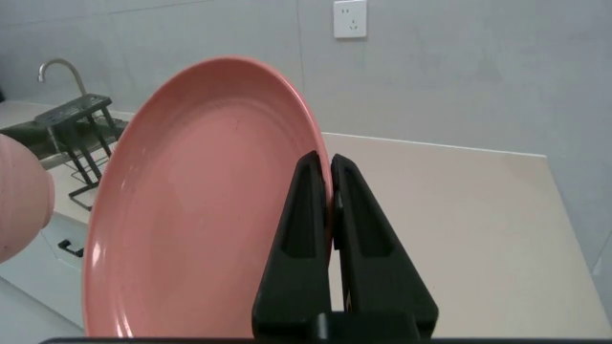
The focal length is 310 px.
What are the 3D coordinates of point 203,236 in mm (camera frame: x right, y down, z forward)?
(-52, 34, 163)

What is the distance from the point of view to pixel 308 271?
73 millimetres

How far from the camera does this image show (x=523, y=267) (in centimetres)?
40.2

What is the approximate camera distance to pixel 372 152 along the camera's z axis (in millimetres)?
723

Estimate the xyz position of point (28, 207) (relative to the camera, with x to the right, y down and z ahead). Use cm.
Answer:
(-25.7, 3.4, 29.2)

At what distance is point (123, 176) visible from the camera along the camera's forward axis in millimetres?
191

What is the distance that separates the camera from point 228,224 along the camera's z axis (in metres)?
0.157

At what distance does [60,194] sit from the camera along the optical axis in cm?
75.6

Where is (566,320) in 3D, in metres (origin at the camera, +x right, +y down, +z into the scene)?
(0.286, 0.161, 0.336)

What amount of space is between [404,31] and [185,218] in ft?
2.423

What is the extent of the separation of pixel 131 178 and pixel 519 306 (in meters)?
0.419

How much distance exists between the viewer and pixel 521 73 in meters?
0.685

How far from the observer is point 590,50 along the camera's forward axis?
2.028ft

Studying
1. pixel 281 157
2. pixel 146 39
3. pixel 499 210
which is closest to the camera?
pixel 281 157

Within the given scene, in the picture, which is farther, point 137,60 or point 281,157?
point 137,60

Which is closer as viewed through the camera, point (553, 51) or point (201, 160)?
point (201, 160)

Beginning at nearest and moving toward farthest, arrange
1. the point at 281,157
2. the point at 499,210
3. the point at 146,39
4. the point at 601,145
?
the point at 281,157
the point at 499,210
the point at 601,145
the point at 146,39

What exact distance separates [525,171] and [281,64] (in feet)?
2.194

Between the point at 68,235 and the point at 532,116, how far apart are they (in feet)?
3.754

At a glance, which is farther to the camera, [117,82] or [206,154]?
[117,82]

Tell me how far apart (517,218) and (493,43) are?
41.3 cm

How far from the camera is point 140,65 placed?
3.867ft

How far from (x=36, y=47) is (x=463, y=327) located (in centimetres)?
190.7
